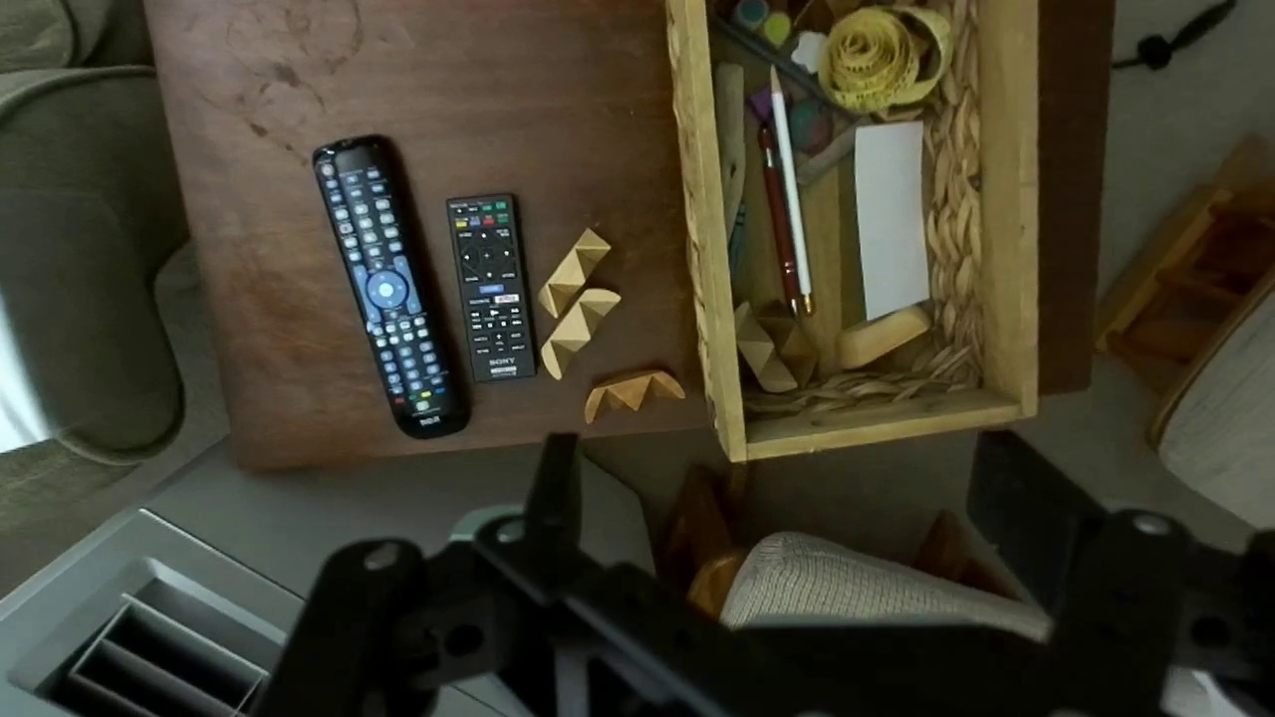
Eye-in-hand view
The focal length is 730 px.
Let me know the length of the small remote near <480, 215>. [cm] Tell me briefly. around 12.8 centimetres
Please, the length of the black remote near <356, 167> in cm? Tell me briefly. Roughly 21.2 centimetres.
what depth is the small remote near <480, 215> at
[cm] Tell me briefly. 49.9 centimetres or so.
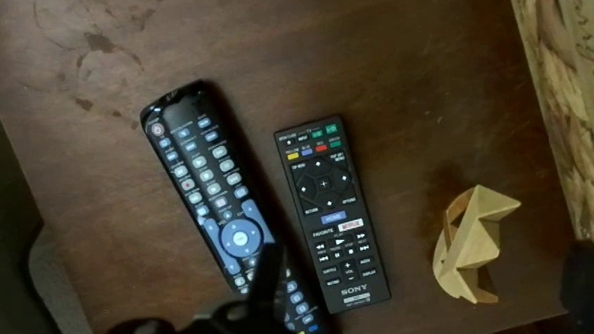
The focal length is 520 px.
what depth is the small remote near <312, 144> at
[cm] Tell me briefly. 32.7 centimetres or so.
